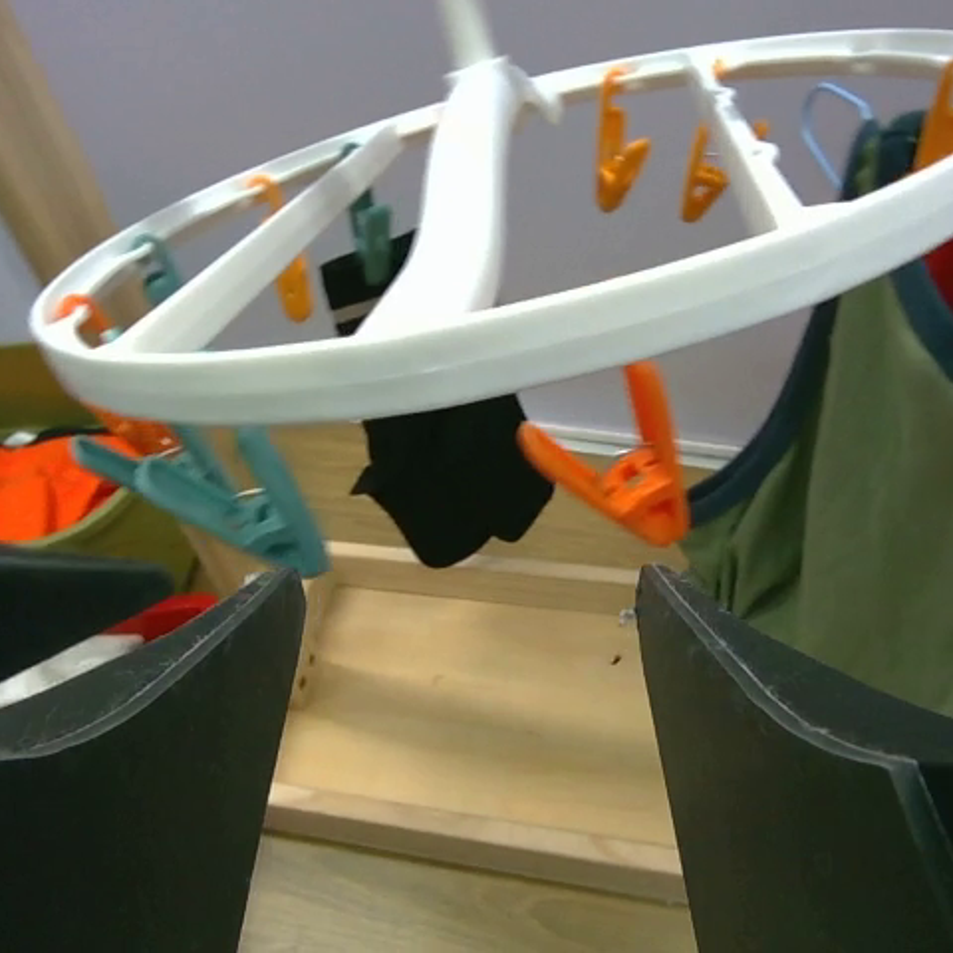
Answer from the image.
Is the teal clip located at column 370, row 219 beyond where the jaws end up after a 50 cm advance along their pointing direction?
no

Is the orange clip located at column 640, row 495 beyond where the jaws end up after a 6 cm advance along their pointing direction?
no

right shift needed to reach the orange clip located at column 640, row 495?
yes

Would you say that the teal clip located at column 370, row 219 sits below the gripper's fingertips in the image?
no

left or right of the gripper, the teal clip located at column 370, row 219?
left

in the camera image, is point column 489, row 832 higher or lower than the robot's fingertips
lower

